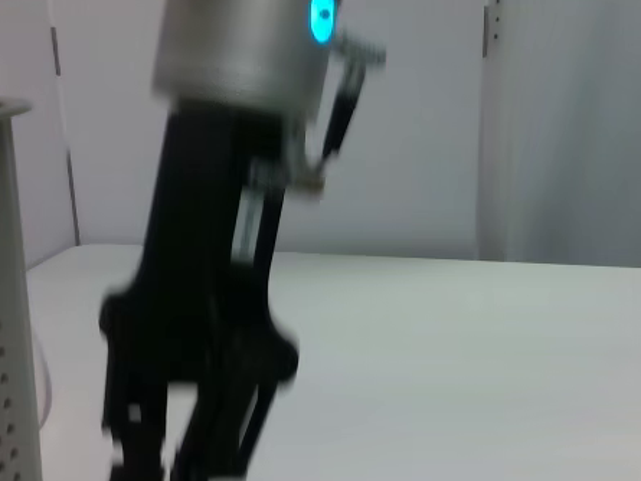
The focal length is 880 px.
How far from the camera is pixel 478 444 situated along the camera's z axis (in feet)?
1.510

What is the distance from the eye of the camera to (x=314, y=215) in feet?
2.725

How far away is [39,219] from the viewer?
2.635 ft

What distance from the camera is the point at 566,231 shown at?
31.76 inches

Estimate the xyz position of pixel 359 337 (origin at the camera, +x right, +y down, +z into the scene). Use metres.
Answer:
(0.027, 0.068, 0.608)

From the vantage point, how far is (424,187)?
81.0 centimetres

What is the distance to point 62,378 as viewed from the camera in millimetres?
553

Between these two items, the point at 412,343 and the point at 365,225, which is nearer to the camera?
the point at 412,343

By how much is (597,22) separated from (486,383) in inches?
15.15

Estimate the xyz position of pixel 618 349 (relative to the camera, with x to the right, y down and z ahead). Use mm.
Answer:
(195, 72, 579)

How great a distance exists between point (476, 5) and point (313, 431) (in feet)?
1.452

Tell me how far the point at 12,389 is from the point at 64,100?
1.851ft

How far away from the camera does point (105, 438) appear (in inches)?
18.61

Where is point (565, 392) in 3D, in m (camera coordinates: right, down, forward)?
(0.144, 0.090, 0.518)

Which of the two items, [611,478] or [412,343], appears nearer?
[611,478]

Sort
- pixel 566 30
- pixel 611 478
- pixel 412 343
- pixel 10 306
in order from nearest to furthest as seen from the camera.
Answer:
pixel 10 306, pixel 611 478, pixel 412 343, pixel 566 30

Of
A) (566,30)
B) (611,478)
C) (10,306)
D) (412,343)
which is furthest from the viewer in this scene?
(566,30)

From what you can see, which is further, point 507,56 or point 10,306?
point 507,56

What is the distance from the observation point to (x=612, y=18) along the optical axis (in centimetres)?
76.7

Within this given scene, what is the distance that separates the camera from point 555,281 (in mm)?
719

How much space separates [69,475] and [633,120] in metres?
0.577

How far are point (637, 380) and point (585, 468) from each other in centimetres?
11.6

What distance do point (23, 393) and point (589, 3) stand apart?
0.606 metres
